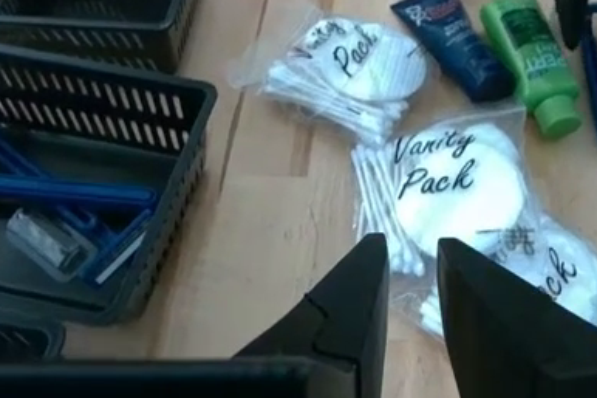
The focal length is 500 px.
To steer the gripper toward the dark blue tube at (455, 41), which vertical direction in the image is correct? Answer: up
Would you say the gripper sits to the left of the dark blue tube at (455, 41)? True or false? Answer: true
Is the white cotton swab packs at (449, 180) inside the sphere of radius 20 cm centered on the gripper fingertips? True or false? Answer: true
